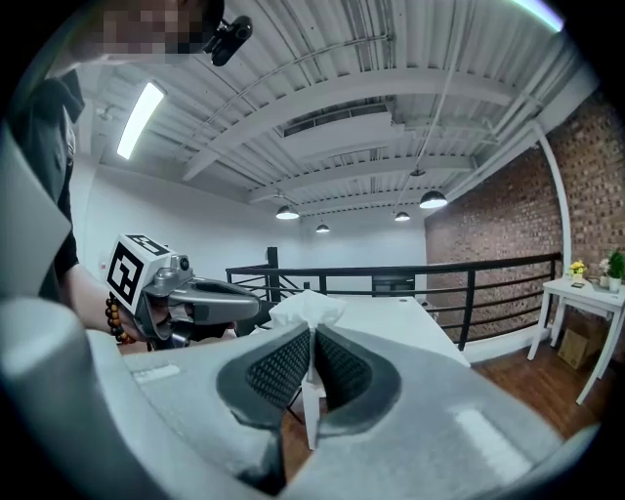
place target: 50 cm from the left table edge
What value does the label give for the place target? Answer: The label gives 50 cm from the left table edge.
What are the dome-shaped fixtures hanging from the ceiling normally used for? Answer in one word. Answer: Lighting
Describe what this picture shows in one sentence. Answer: A fisheye view from a gripper shows its dark textured jaws near a white tissue and a white table, with a person holding another gripper on the left and a room with a black railing and a brick wall behind.
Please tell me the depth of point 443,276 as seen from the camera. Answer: 3.83 m
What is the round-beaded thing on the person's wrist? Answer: A beaded bracelet
